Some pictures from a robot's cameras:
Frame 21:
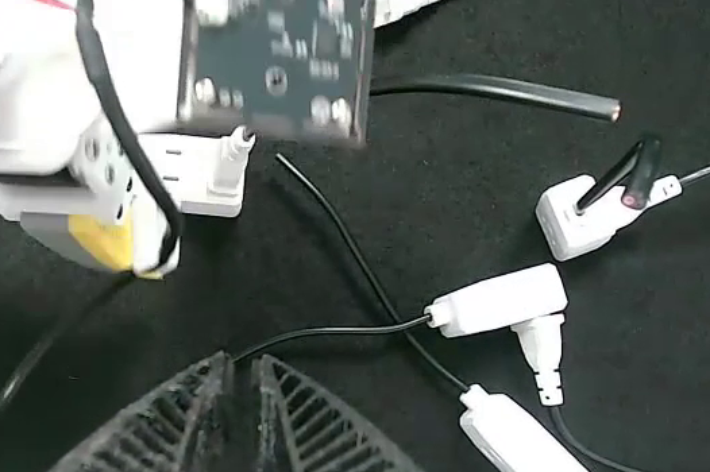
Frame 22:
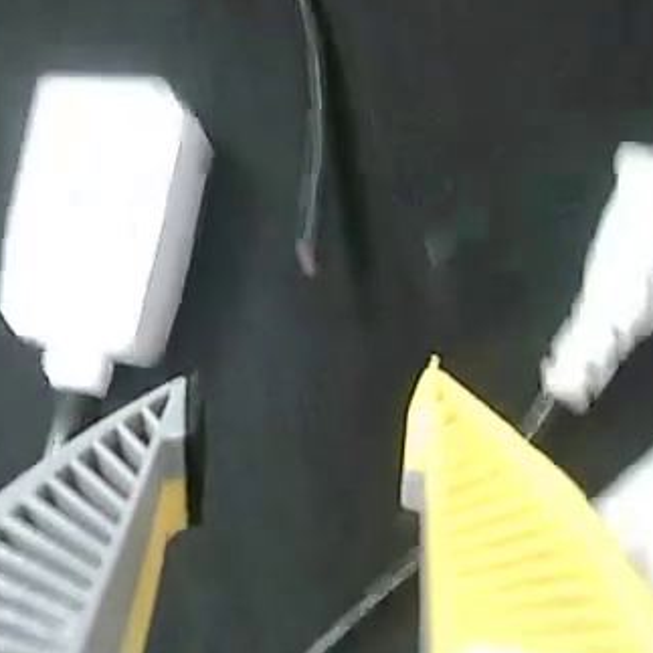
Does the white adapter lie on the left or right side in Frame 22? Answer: Left
